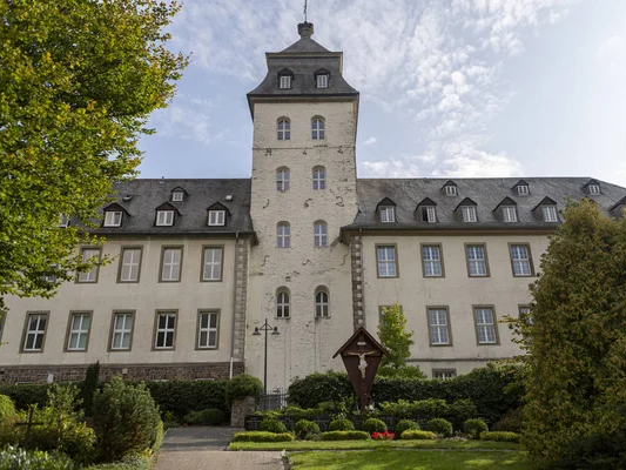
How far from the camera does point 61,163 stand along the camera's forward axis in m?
10.5

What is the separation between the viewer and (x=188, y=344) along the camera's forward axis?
85.5ft

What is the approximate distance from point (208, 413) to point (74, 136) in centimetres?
1457

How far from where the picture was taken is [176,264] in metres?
27.9

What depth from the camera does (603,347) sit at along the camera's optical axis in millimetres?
9741

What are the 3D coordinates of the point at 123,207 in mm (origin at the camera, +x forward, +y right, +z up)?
(30106, -11288, 1650)

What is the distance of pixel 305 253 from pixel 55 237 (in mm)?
18894

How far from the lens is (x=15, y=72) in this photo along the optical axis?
949 cm

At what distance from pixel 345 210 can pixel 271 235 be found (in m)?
4.72

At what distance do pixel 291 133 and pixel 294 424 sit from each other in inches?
807

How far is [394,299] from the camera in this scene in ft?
89.1

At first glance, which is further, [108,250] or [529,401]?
[108,250]

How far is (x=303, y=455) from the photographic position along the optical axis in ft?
39.0

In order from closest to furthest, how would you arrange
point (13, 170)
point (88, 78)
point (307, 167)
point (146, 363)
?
point (13, 170) < point (88, 78) < point (146, 363) < point (307, 167)

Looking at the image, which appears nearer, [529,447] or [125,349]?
[529,447]

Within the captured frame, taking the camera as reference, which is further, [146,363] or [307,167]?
[307,167]

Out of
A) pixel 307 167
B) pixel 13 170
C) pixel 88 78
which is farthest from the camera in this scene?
pixel 307 167

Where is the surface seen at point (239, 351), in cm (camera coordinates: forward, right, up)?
(2594, -382, -605)

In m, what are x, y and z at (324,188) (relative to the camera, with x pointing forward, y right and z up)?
(30.91, 0.73, 2.87)

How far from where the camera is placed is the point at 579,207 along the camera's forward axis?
11334mm

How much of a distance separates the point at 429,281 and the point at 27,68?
2230 centimetres

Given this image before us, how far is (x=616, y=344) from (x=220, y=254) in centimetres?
2198

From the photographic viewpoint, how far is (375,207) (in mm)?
30905
